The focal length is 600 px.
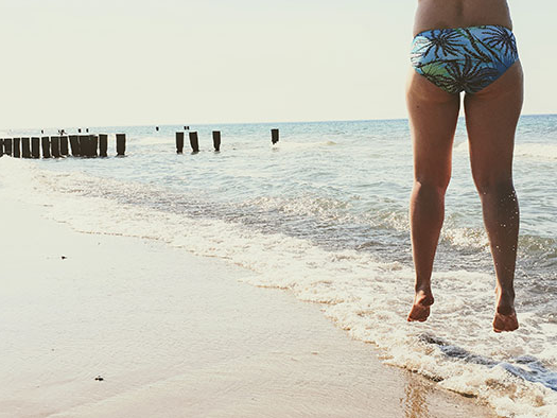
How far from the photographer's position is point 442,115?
2.79m

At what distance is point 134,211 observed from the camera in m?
9.52

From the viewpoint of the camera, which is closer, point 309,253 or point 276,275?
point 276,275

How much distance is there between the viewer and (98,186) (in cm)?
1459

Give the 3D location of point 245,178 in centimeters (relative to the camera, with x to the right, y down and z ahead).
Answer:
(-83, -76, 1508)

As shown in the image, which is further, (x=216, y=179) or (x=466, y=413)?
(x=216, y=179)

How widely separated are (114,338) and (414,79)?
7.39ft

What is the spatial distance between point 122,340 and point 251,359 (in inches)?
32.5

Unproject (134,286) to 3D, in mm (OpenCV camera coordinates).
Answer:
(-1159, 626, 4764)

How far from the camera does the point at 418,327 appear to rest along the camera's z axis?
12.5ft

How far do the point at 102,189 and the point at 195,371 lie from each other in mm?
11318

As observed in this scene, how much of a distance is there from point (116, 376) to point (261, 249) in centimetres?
352

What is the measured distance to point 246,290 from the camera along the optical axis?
15.6 feet

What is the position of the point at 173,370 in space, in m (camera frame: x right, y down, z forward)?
(-0.54, 0.84, 3.08)

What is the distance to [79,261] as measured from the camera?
566 cm

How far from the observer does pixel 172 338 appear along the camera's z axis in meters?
3.57

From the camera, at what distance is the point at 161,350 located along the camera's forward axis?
337 cm

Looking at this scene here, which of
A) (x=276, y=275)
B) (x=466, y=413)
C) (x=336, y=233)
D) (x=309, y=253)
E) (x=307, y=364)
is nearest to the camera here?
(x=466, y=413)

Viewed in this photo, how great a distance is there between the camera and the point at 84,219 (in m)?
8.47

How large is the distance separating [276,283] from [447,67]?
2.74m

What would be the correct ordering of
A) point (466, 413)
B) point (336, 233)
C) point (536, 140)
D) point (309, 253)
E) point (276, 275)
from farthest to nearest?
point (536, 140) > point (336, 233) > point (309, 253) > point (276, 275) > point (466, 413)

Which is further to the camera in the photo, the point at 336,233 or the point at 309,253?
the point at 336,233

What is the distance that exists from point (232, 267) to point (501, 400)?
3179 mm
